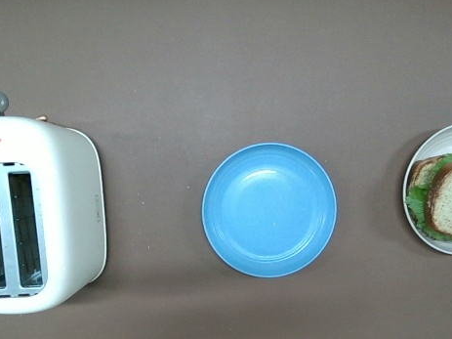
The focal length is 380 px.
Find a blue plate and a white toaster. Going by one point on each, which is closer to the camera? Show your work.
Blue plate: pixel (268, 200), depth ≈ 57.2 cm
White toaster: pixel (23, 184), depth ≈ 43.1 cm
Comparison: 43.1 < 57.2
Closer: white toaster
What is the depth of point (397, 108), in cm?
56.4
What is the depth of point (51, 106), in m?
0.555
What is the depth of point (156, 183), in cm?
57.2
